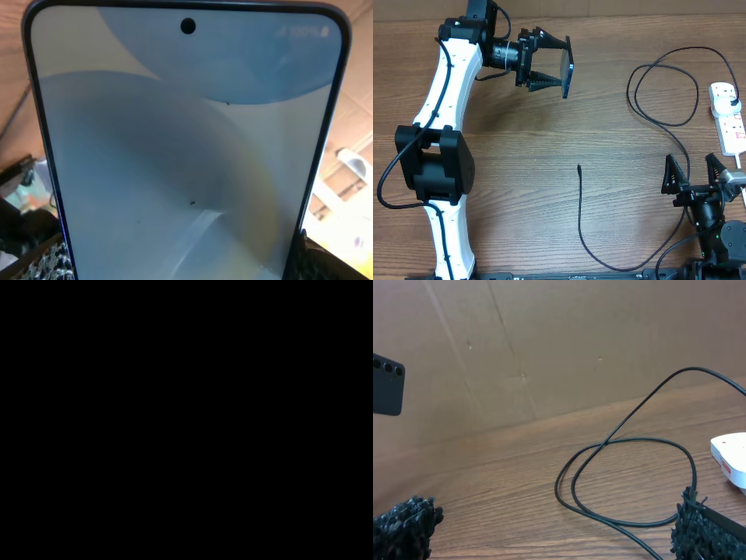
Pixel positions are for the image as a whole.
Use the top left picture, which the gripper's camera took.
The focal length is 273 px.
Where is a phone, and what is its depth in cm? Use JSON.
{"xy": [186, 159], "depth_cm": 7.3}
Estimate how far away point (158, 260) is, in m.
0.087
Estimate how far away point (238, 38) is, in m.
0.061
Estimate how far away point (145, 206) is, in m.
0.079
